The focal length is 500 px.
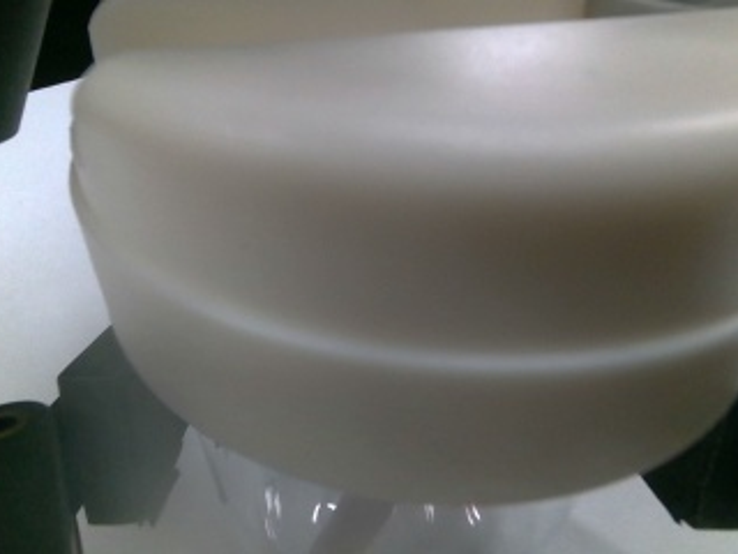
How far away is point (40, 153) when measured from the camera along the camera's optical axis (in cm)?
28.6

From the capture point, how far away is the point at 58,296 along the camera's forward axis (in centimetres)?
18.8

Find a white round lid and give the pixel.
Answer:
(446, 287)

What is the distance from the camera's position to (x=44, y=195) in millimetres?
248

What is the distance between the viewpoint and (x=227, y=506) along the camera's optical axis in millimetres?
112

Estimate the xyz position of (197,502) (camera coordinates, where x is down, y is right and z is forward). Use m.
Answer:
(0.055, -0.042, 0.120)

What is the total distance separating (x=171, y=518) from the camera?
0.408ft

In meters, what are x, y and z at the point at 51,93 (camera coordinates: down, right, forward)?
(-0.141, -0.243, 0.370)

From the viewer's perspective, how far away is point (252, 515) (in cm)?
10.6

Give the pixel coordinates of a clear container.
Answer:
[365, 513]

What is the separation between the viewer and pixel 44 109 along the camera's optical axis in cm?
34.3

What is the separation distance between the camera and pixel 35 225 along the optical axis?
0.226 m

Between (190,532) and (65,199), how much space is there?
0.193 metres

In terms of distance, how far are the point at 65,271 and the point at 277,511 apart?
0.493 ft

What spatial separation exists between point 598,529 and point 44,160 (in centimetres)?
31.6
